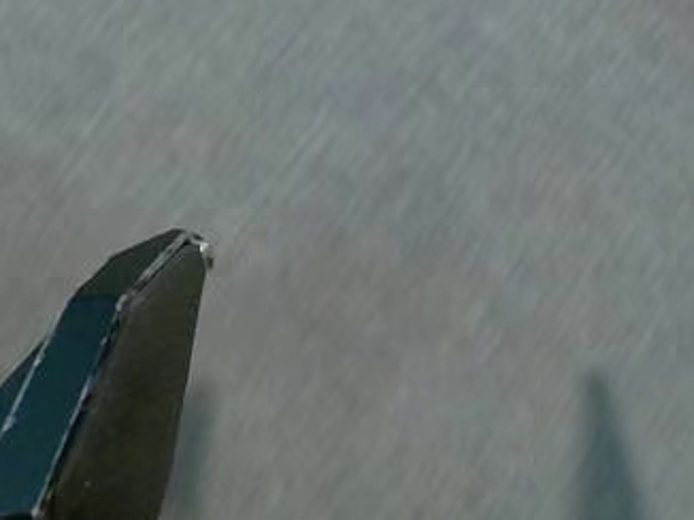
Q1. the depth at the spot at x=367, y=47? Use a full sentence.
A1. The spot at x=367, y=47 has a depth from the camera of 6.4 inches.

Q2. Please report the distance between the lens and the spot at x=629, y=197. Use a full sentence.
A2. From the viewpoint of this photo, the spot at x=629, y=197 is 6.1 inches away.

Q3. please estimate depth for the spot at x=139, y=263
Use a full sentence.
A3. Looking through the camera, the spot at x=139, y=263 is about 3.8 inches away.

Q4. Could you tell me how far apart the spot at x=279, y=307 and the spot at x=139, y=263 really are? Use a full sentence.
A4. The real-world distance between the spot at x=279, y=307 and the spot at x=139, y=263 is approximately 2.4 inches.

